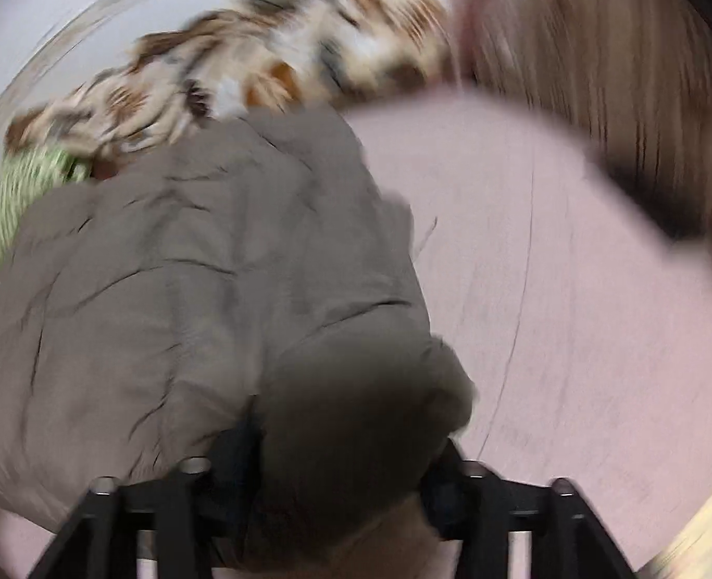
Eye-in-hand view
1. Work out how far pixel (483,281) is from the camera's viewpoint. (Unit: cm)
21.0
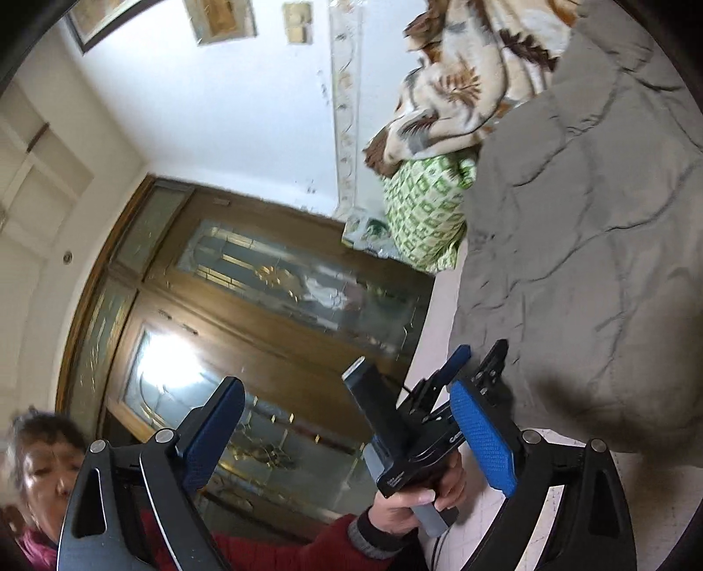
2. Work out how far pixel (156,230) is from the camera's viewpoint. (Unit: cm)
141.4
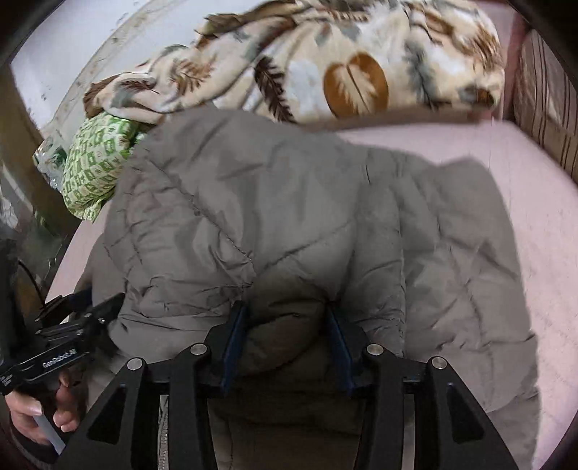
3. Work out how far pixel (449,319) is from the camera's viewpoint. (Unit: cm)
8.6
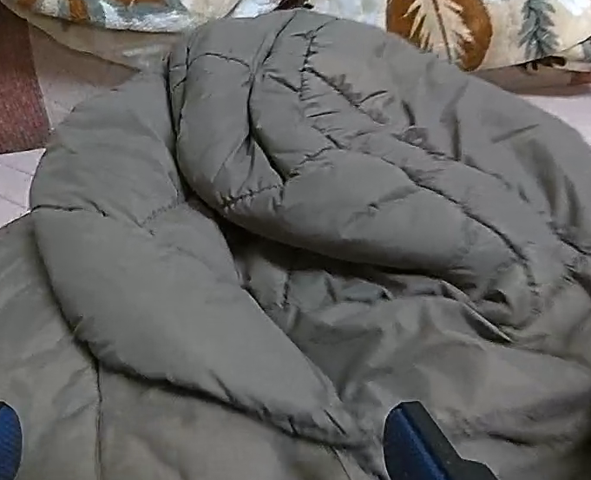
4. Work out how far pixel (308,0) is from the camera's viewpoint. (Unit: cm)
44.9
